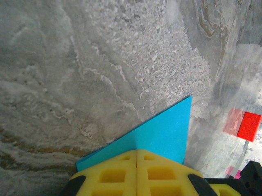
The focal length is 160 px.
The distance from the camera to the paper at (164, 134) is 11.3 cm.
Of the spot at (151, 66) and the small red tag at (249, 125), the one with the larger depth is the small red tag at (249, 125).
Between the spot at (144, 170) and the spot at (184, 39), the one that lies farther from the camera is the spot at (184, 39).
